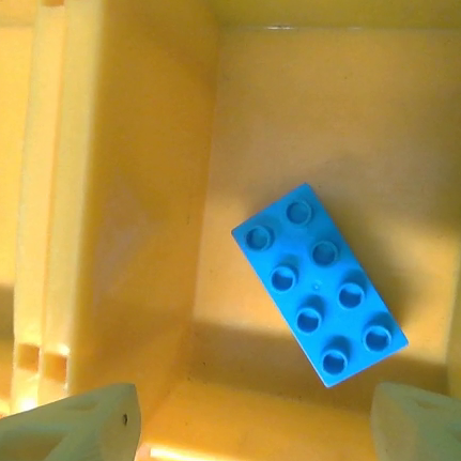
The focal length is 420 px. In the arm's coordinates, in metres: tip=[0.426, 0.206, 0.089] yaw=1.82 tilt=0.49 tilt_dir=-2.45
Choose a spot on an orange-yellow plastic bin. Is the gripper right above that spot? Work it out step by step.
Orange-yellow plastic bin: pixel (355, 116)
Where the gripper would land: (295, 333)
Offset right in the image ≈ 0.024 m
Offset up in the image ≈ 0.081 m
Image right, in the arm's axes = (cos(yaw), sin(yaw)) = (cos(1.82), sin(1.82)) = (-0.247, 0.969)
Image up, in the arm's axes = (-sin(yaw), cos(yaw)) = (-0.969, -0.247)
Move = offset right × image right + offset up × image up = 0.024 × (-0.247, 0.969) + 0.081 × (-0.969, -0.247) = (-0.084, 0.003) m
Goal = tip + move = (0.426, 0.206) + (-0.084, 0.003) = (0.342, 0.209) m
Length of the move = √((-0.084)² + 0.003²) = 0.084 m
Lined up (within 0.02 m)? 0.084 ≥ 0.02, so no
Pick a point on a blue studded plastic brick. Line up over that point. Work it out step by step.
Blue studded plastic brick: pixel (320, 282)
Where the gripper would land: (295, 333)
Offset right in the image ≈ 0.012 m
Offset up in the image ≈ 0.022 m
Image right, in the arm's axes = (cos(yaw), sin(yaw)) = (cos(1.82), sin(1.82)) = (-0.247, 0.969)
Image up, in the arm's axes = (-sin(yaw), cos(yaw)) = (-0.969, -0.247)
Move = offset right × image right + offset up × image up = 0.012 × (-0.247, 0.969) + 0.022 × (-0.969, -0.247) = (-0.024, 0.006) m
Goal = tip + move = (0.426, 0.206) + (-0.024, 0.006) = (0.402, 0.212) m
Length of the move = √((-0.024)² + 0.006²) = 0.025 m
Lined up already (within 0.02 m)? 0.025 ≥ 0.02, so no
